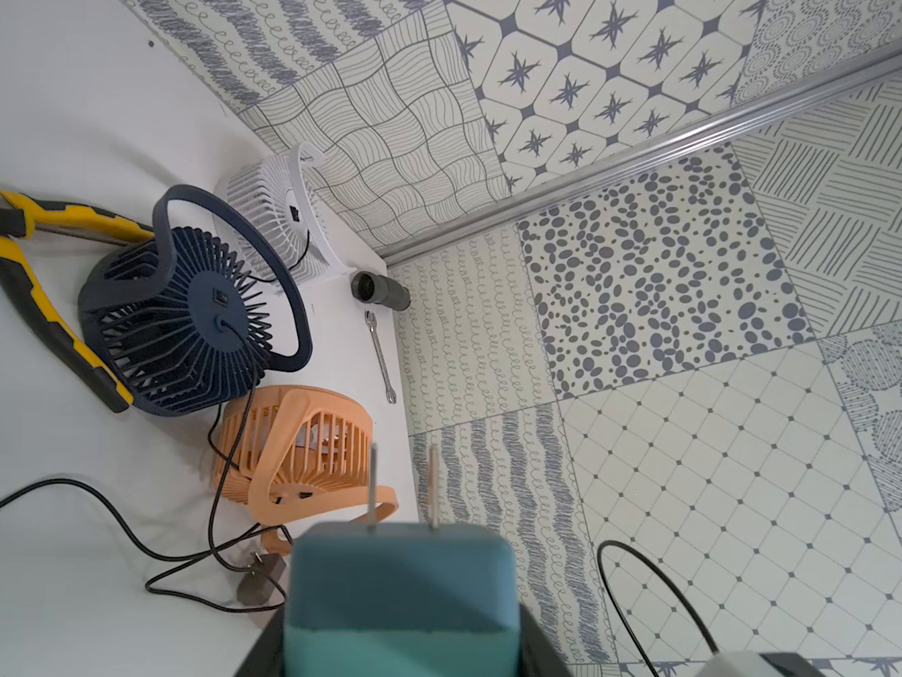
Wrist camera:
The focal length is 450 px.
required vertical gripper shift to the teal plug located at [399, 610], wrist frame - Up 21 millimetres.
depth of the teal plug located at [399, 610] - 76 millimetres.
